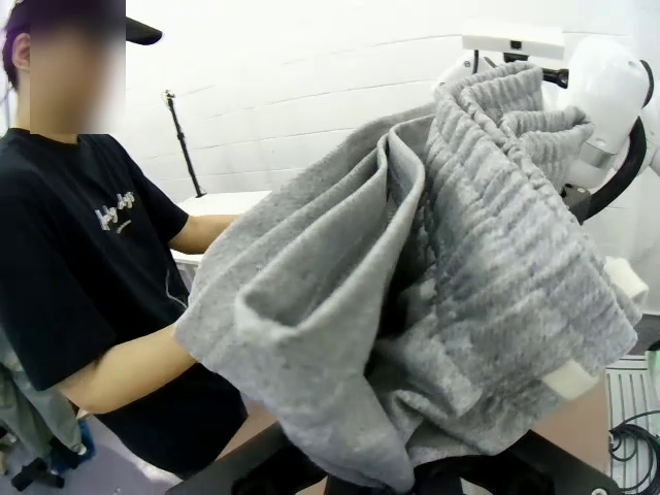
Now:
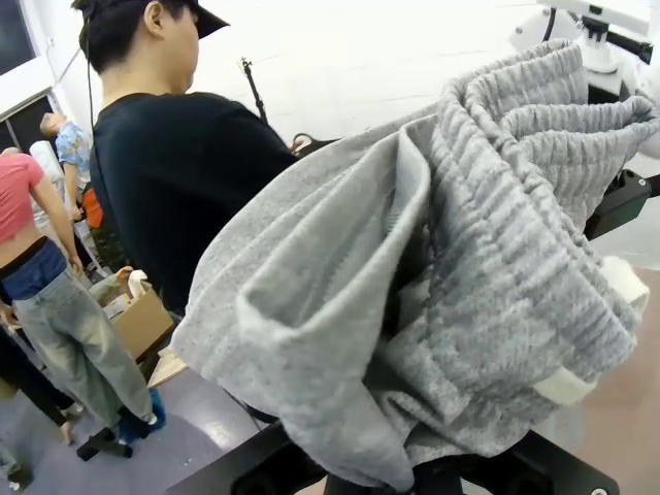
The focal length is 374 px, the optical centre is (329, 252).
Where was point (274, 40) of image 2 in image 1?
[200, 74]
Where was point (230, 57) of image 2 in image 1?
[155, 87]
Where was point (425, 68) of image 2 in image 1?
[341, 102]
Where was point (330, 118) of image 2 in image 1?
[251, 151]
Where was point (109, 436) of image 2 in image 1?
[42, 466]
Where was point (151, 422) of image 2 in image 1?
[80, 452]
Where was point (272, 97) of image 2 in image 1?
[195, 130]
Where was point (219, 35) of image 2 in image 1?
[149, 68]
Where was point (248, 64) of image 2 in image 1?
[171, 97]
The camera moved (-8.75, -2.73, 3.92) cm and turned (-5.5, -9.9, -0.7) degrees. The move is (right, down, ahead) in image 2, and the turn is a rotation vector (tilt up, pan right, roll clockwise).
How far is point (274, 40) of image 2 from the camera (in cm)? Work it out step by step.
Match in image 1: (200, 74)
Lens distortion: too large to triangulate
Depth ≈ 176.8 cm
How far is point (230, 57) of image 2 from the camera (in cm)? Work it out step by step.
Match in image 1: (155, 87)
Lens distortion: too large to triangulate
Depth ≈ 200.4 cm
